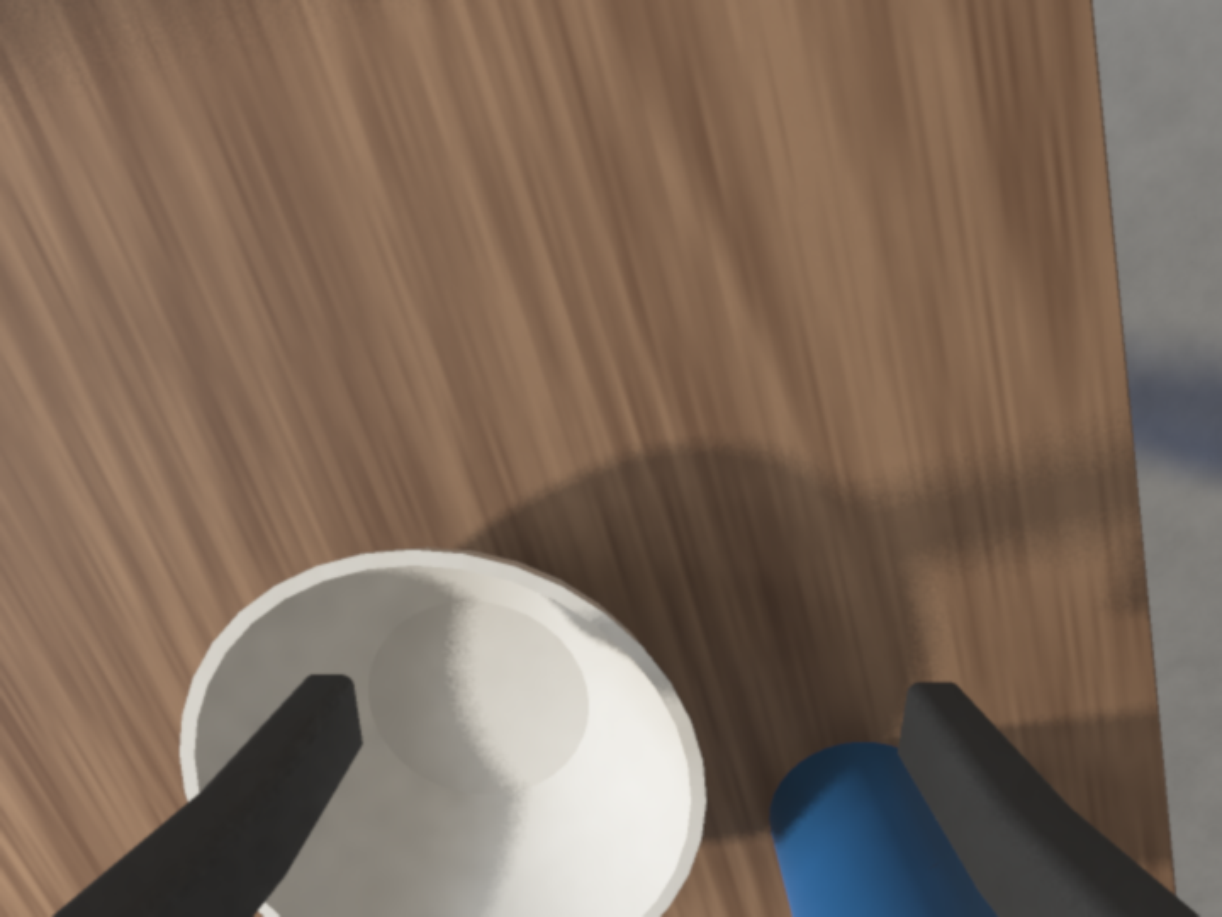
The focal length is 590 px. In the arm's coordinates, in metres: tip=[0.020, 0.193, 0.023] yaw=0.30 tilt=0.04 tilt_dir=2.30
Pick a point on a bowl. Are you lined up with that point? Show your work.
Bowl: at (465, 741)
Spot straight below the gripper: (628, 660)
Error right in the picture ~ -0.042 m
Error up in the picture ~ -0.035 m
Picture right, in the arm's axes = (cos(yaw), sin(yaw)) = (cos(0.30), sin(0.30)) = (0.955, 0.296)
Picture up, in the arm's axes = (-sin(yaw), cos(yaw)) = (-0.296, 0.955)
Move = error right * picture right + error up * picture up = -0.042 * (0.955, 0.296) + (-0.035) * (-0.296, 0.955) = (-0.030, -0.046) m
Target = tip + move = (0.020, 0.193) + (-0.030, -0.046) = (-0.010, 0.147) m
Length of the move = sqrt((-0.030)**2 + (-0.046)**2) = 0.055 m
Lined up (within 0.02 m)? 0.055 >= 0.02, so no
